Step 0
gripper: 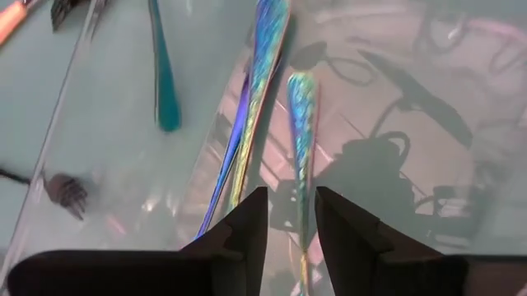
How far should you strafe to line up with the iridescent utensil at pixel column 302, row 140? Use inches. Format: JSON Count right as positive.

{"right_in": 0.3}

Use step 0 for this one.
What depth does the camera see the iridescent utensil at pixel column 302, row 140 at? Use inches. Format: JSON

{"value_in": 5.5}

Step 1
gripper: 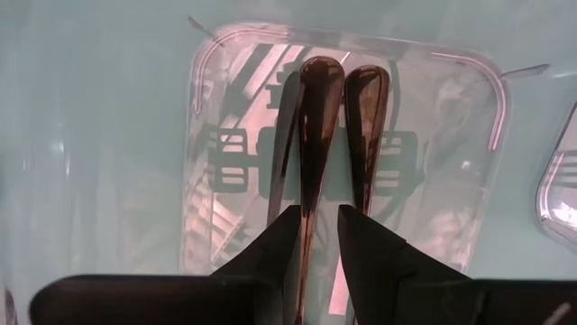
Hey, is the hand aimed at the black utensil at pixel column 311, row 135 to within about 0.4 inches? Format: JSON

{"value": false}

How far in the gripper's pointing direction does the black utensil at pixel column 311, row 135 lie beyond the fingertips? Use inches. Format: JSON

{"value_in": 1.3}

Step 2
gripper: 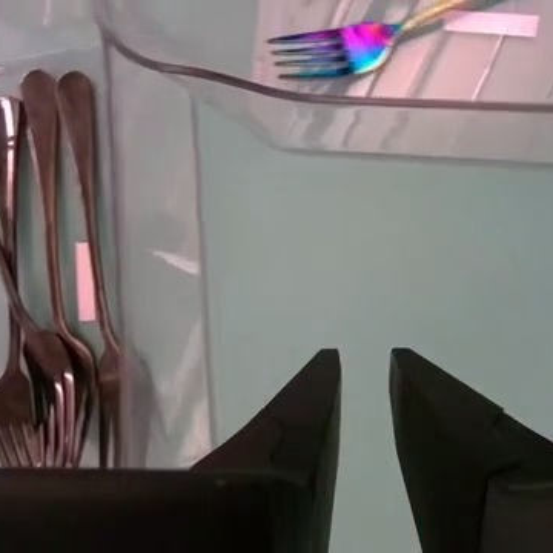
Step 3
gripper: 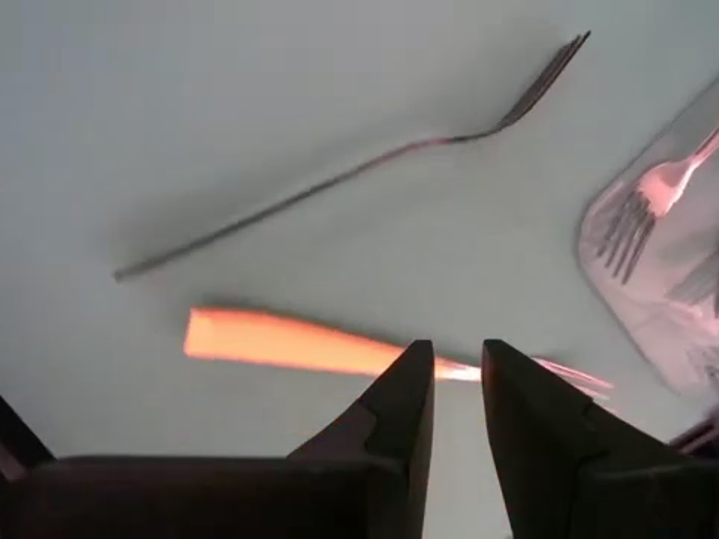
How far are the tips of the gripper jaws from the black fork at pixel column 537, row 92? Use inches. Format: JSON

{"value_in": 5.8}

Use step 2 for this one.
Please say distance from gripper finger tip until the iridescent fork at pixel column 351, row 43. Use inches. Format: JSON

{"value_in": 6.7}

